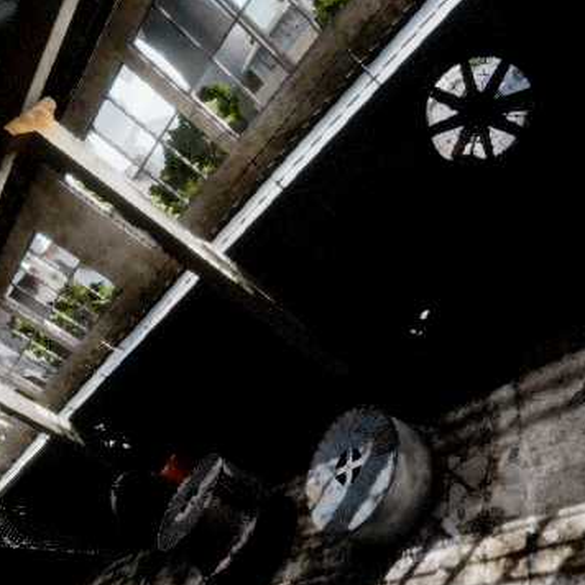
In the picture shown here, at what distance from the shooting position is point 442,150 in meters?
10.8

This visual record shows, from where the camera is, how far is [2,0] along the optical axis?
10644mm

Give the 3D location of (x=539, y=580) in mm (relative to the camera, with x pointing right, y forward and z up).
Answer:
(2734, 5196, -3183)

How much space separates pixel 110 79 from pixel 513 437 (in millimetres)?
10352

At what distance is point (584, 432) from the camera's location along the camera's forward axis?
19.7 ft

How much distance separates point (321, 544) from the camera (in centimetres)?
878

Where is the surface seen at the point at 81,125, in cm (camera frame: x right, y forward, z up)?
(-452, 1255, 349)

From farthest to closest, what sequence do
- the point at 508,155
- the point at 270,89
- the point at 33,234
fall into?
1. the point at 270,89
2. the point at 33,234
3. the point at 508,155

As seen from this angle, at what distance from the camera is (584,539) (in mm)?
5114

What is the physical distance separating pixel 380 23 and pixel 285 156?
3145mm

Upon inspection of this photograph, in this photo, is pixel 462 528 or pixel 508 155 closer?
pixel 462 528

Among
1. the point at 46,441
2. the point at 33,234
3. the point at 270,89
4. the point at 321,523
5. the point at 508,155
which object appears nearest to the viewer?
the point at 321,523

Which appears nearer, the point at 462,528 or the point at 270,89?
the point at 462,528

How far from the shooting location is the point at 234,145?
467 inches

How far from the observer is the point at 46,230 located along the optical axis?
48.6 ft

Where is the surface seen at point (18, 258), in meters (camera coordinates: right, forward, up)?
(-7.60, 15.79, 0.78)

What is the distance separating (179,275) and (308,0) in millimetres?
44431

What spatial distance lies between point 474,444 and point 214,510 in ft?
16.2

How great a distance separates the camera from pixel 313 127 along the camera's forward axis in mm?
11144

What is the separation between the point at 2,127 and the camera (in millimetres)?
8777

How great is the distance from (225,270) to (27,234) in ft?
25.4

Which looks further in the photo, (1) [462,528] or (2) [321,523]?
(2) [321,523]

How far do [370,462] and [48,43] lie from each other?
24.5 feet
